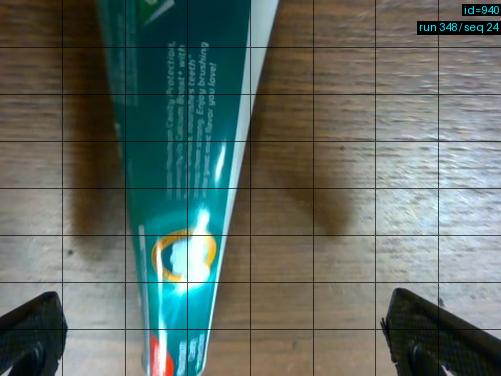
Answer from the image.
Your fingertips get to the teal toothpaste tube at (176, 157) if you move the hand 1 centimeter left, 5 centimeters up and 1 centimeter back.
